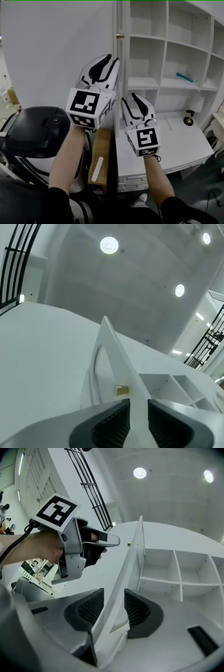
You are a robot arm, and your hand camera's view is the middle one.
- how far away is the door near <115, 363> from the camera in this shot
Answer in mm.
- The depth is 209 millimeters.
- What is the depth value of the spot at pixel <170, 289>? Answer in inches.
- Estimated at 184 inches.
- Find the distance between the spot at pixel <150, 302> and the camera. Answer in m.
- About 4.98 meters from the camera.
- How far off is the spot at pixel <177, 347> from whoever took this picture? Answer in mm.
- Looks like 5214 millimeters.
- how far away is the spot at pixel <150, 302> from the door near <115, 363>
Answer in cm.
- About 543 centimeters apart.
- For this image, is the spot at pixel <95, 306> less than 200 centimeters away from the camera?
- no
